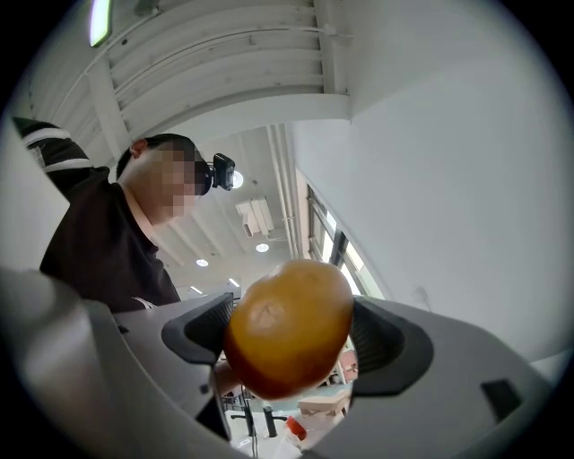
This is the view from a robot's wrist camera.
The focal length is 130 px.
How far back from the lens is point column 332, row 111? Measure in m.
about 0.805 m
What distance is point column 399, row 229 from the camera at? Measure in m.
about 0.799 m
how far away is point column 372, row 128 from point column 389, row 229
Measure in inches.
about 30.4 in
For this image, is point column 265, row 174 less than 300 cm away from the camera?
no
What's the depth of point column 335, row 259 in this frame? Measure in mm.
about 2676 mm
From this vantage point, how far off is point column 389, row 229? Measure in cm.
about 89.8 cm
